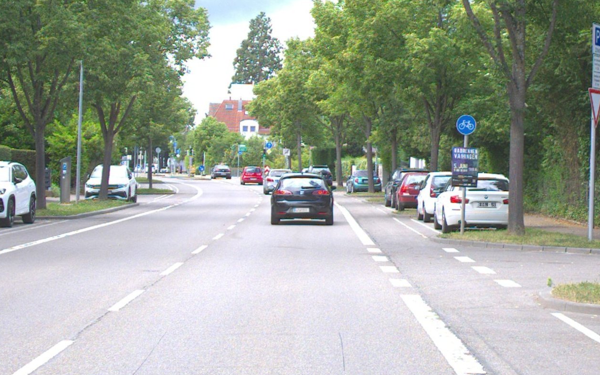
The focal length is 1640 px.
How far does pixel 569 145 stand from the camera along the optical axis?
4886cm

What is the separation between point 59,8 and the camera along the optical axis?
155 feet

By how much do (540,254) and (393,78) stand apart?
2396cm

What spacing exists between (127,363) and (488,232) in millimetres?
24143

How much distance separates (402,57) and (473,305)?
34.7 m

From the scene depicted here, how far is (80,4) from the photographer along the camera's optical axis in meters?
49.7

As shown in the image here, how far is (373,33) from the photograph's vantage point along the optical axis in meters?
53.1

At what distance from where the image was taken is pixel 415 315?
17404mm

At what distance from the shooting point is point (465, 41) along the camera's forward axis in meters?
50.8

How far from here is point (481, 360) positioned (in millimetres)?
13248

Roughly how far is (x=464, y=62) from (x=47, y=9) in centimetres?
1304

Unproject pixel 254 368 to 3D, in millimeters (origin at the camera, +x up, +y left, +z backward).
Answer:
(-1373, 352, -12520)

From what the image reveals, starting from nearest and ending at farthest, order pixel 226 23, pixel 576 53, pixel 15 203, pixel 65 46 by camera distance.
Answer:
pixel 576 53 < pixel 15 203 < pixel 65 46 < pixel 226 23

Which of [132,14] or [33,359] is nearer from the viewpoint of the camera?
[33,359]

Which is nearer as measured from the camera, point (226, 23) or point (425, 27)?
point (425, 27)

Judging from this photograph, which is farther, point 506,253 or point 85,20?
point 85,20

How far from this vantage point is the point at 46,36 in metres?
47.7

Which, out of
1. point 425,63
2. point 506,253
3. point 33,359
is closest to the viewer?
point 33,359

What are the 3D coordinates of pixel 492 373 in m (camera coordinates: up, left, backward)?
(-1.40, -1.46, -12.37)

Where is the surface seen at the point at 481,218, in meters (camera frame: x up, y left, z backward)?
(-0.71, -4.25, -38.15)

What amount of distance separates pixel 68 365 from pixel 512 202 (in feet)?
86.4

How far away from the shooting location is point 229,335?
15091 mm

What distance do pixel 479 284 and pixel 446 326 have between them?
6.35m
